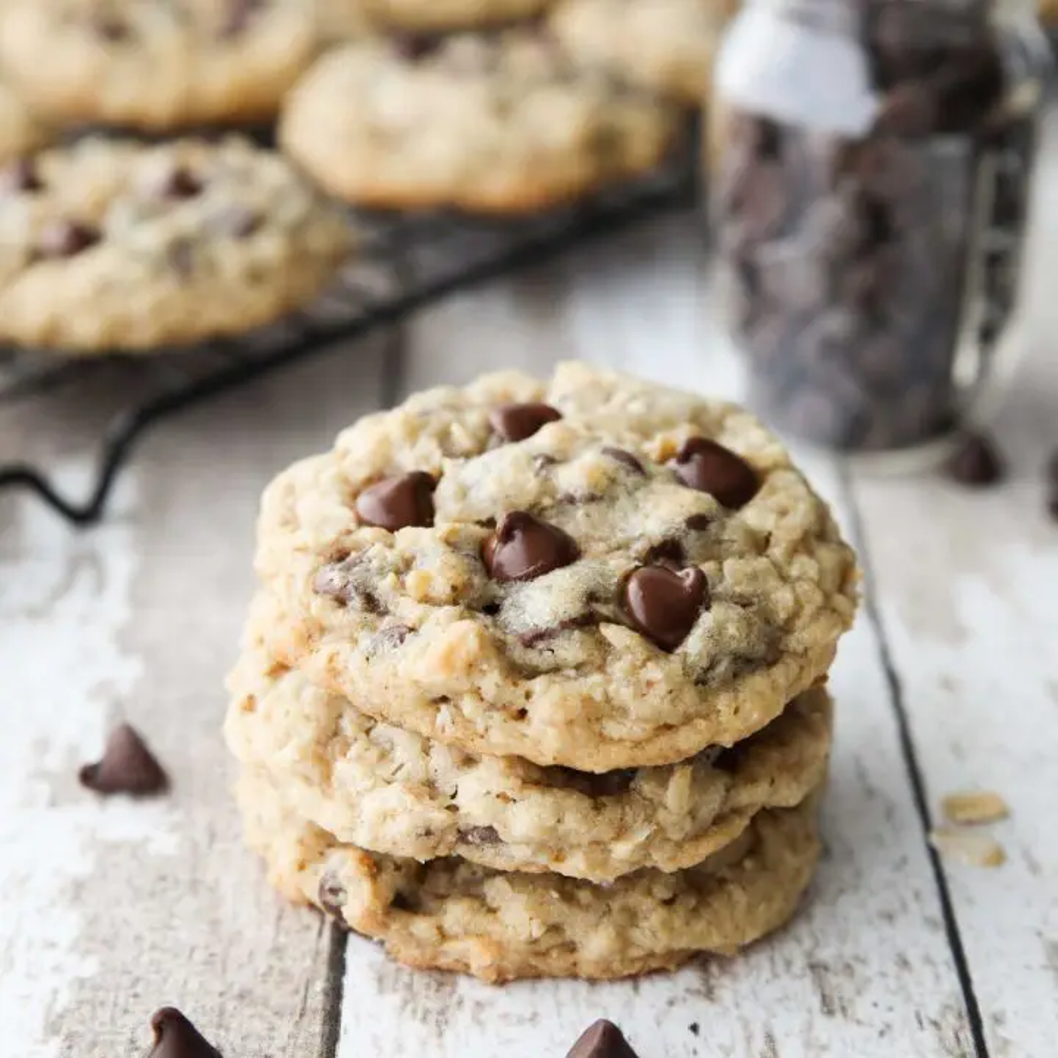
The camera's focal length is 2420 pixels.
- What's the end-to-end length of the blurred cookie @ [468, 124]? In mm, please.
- 79 mm
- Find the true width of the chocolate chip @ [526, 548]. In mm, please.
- 12 mm
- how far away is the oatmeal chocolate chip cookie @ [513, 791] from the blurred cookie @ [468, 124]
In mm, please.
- 207 mm
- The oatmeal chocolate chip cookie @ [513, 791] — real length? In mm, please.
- 72 mm
